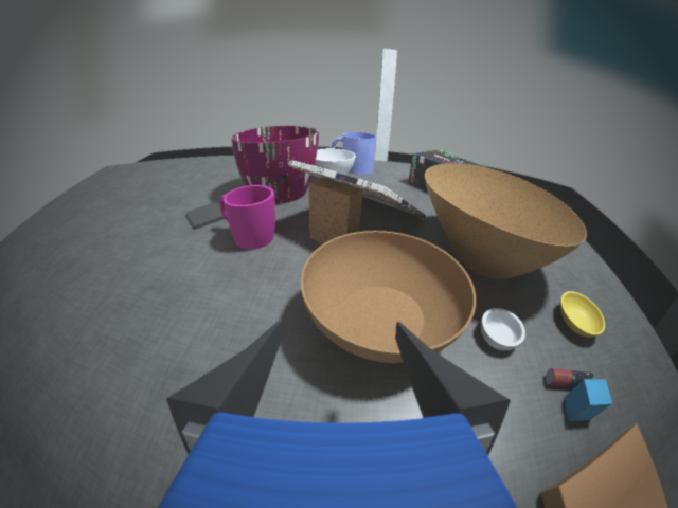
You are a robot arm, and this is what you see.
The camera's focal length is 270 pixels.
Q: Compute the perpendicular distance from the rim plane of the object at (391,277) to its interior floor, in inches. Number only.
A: 2
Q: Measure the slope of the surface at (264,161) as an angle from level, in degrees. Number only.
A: 84
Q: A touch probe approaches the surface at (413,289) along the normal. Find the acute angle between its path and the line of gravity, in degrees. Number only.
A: 37
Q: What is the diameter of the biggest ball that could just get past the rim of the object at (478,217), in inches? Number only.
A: 10
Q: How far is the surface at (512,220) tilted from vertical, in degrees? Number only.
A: 37
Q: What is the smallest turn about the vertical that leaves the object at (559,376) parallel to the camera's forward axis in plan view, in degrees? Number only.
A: 74
